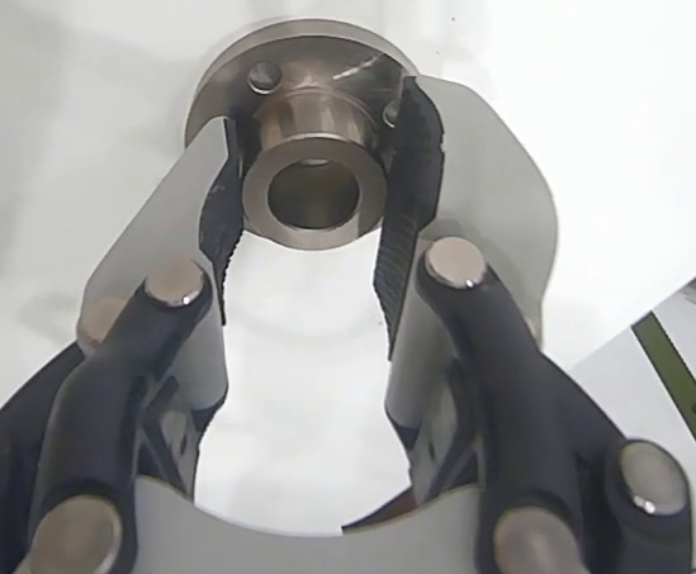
Question: Which one is farther, camera-wise: the spot at pixel (81, 245) or the small metal flanged sleeve at (296, 72)?
Answer: the spot at pixel (81, 245)

Question: Tell me which of the spot at pixel (79, 198) and the spot at pixel (689, 262) is more distant from the lens.
Answer: the spot at pixel (689, 262)

Question: the depth at the spot at pixel (544, 516)? [centimetres]
Answer: 6.5 centimetres

Question: Can you tell me which is farther away, the spot at pixel (279, 9) or the spot at pixel (336, 336)?
Answer: the spot at pixel (336, 336)

